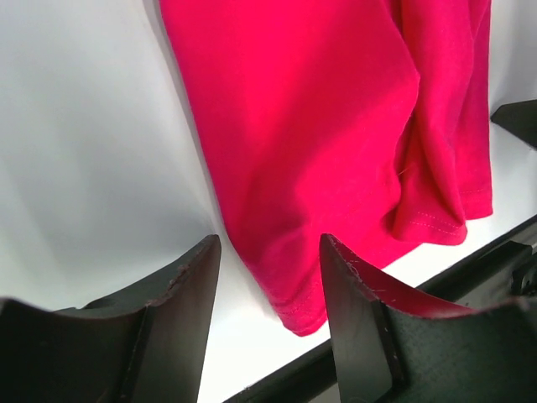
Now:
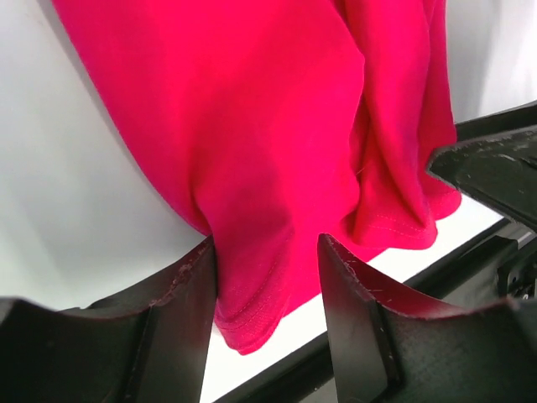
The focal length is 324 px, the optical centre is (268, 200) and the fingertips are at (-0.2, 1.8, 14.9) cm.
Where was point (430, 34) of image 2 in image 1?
[475, 48]
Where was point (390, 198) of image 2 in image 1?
[430, 197]
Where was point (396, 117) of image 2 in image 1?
[440, 126]
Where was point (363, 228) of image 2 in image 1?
[404, 225]
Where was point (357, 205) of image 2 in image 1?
[397, 203]
